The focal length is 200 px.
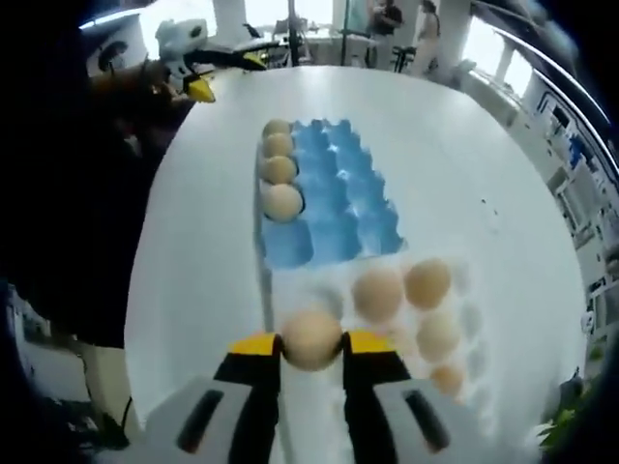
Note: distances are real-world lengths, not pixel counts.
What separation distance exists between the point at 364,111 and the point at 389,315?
411mm

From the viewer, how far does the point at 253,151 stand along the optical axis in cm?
30.5

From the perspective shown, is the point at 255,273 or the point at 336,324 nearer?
the point at 336,324

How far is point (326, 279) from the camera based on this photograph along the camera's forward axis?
0.17m

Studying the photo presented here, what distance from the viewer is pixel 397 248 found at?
0.623 ft

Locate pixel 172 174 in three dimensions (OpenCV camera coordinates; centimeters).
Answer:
(-25.1, -11.4, 29.3)

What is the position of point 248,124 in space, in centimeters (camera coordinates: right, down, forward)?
(-12.9, -22.9, 35.1)

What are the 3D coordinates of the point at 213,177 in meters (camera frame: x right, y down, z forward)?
(-0.153, -0.094, 0.281)

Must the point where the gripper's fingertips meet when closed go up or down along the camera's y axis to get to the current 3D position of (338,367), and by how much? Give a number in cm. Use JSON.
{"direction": "down", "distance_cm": 5.1}

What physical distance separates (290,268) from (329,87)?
516 mm

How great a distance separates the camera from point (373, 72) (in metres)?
0.56

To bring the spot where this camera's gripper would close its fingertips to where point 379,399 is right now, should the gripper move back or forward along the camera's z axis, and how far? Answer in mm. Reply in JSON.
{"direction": "back", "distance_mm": 81}

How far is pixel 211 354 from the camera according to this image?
169mm

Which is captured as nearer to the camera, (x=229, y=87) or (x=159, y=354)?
(x=159, y=354)

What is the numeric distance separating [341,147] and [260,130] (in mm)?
170

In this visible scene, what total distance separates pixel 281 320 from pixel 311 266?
2.15 inches

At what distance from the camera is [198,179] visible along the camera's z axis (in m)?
0.28

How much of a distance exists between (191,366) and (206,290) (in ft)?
0.30

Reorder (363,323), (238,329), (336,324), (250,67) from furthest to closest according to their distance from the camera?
(250,67) > (238,329) > (363,323) > (336,324)

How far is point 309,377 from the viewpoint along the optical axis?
0.14m

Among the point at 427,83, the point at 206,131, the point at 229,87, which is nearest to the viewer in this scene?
the point at 206,131

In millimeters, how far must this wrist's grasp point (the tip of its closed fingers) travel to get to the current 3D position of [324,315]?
19

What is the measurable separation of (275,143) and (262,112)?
22.0 cm

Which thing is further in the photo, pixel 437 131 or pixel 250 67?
pixel 437 131

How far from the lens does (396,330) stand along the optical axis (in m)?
0.15

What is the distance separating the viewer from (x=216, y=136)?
336 mm

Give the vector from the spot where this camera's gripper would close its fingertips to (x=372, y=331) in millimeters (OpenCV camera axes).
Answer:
(40, 23, 26)
